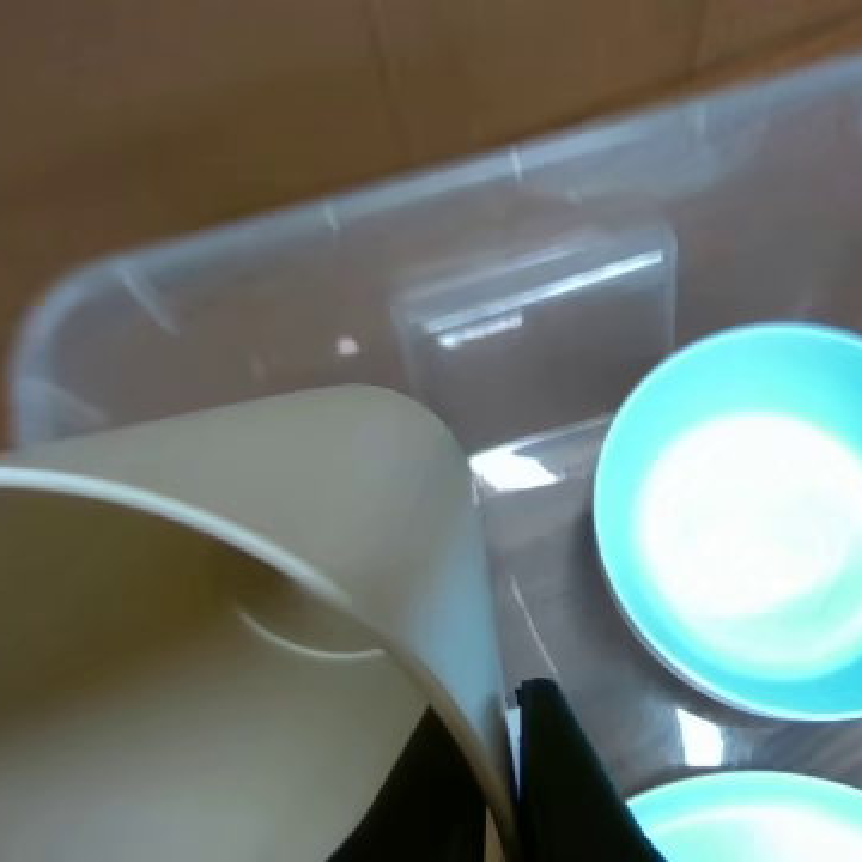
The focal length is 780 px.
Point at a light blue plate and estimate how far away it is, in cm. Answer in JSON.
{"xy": [726, 815], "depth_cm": 23.7}
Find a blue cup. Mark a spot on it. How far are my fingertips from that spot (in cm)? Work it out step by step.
Where the fingertips would meet: at (501, 708), depth ≈ 9.5 cm
Blue cup: at (805, 523), depth ≈ 25.8 cm
Forward = object depth - fingertip depth = 25.8 - 9.5 = 16.3 cm
Right of the fingertips ≈ 10.0 cm
Down from the fingertips ≈ -0.4 cm
Straight-line distance = sqrt(forward^2 + right^2 + down^2) = sqrt(16.3^2 + 10.0^2 + (-0.4)^2) = 19.1 cm
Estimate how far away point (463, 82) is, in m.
0.330
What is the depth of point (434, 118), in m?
0.341
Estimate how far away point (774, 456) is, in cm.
26.4
